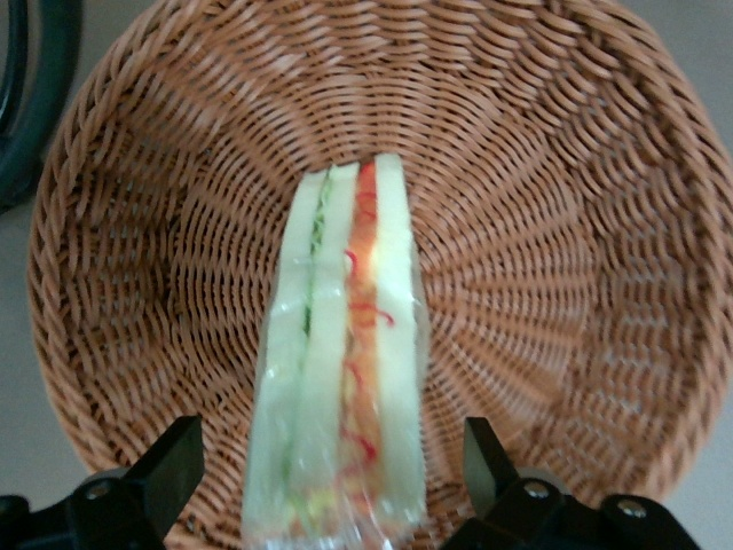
The camera is separated from the basket @ [550, 229] by twenty-two centimetres.
The z-distance from the camera to the sandwich @ [345, 345] is fourteen centimetres.
Given the surface at [396, 350] and the surface at [111, 460], the farther one from the lens is the surface at [111, 460].
The picture puts the surface at [55, 352] at a depth of eighteen centimetres.
